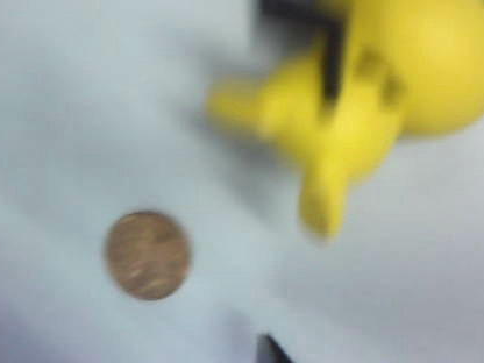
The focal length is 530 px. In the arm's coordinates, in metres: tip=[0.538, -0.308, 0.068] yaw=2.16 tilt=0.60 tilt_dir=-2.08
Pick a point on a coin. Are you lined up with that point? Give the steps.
Coin: at (148, 249)
Spot straight below the gripper: (157, 304)
Gap right in the image ≈ -0.002 m
Gap up in the image ≈ 0.012 m
Image right, in the arm's axes = (cos(yaw), sin(yaw)) = (cos(2.16), sin(2.16)) = (-0.556, 0.831)
Image up, in the arm's axes = (-sin(yaw), cos(yaw)) = (-0.831, -0.556)
Move = gap right × image right + gap up × image up = -0.002 × (-0.556, 0.831) + 0.012 × (-0.831, -0.556) = (-0.009, -0.008) m
Goal = tip + move = (0.538, -0.308) + (-0.009, -0.008) = (0.529, -0.316) m
Distance to move = √((-0.009)² + (-0.008)²) = 0.012 m
Lined up (within 0.02 m)? 0.012 < 0.02, so yes
